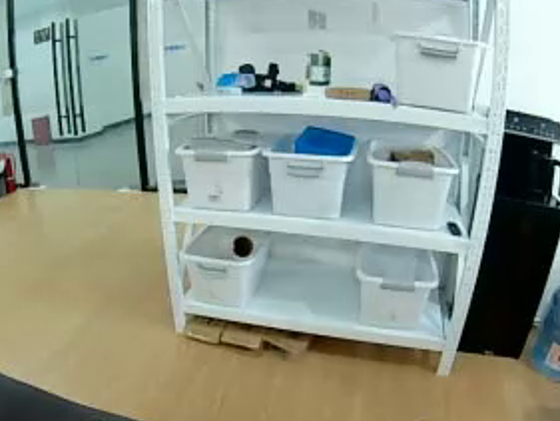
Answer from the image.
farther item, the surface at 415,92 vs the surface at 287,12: the surface at 287,12
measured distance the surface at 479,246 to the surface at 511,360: 2.1 feet
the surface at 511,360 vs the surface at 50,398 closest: the surface at 50,398
